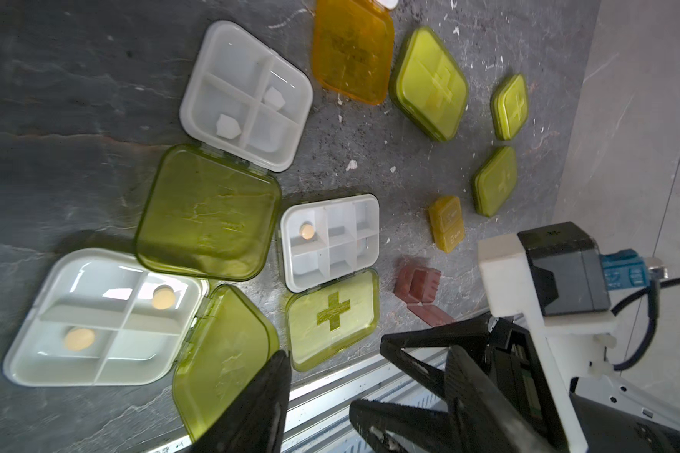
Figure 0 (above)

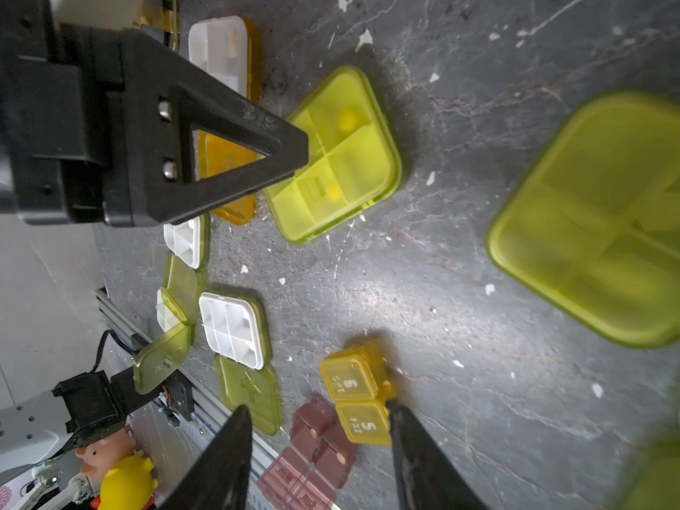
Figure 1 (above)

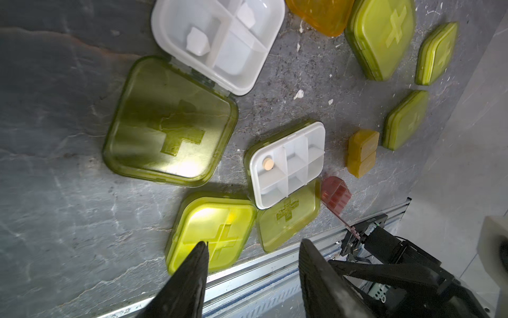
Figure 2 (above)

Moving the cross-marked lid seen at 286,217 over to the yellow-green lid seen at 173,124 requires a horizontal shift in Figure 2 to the left.
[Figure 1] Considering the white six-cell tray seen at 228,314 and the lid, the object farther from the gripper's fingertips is the white six-cell tray.
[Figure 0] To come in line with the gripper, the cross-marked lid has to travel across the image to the right.
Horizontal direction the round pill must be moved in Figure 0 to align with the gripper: right.
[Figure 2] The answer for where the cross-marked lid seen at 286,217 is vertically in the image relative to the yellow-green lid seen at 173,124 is down.
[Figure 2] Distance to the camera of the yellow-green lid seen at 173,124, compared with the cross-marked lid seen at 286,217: closer.
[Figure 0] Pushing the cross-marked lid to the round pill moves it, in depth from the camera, closer
